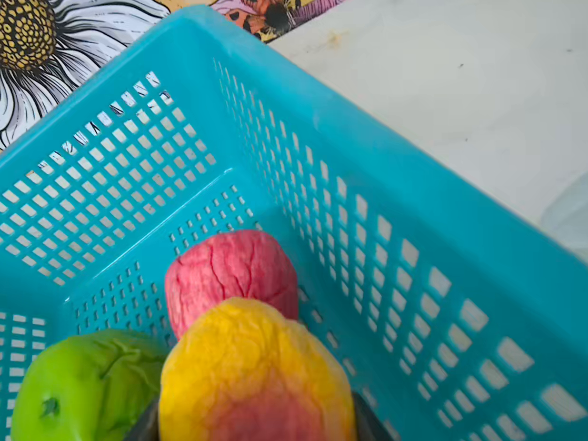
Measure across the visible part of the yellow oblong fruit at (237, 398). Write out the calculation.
Actual span ≈ 4.6 cm
Endpoints: (160, 398), (351, 398)
Apparent span = 351 − 160 = 191 px
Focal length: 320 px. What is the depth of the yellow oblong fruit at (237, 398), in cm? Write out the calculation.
Distance = focal length × actual span ÷ apparent span = 320 × 4.6 ÷ 191 = 7.7 cm
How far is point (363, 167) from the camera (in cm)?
9.3
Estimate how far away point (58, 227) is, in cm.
24.8
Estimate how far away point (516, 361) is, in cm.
7.3
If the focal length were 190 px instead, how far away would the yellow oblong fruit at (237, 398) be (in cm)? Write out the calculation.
Distance = focal length × actual span ÷ apparent span = 190 × 4.6 ÷ 191 = 4.6 cm
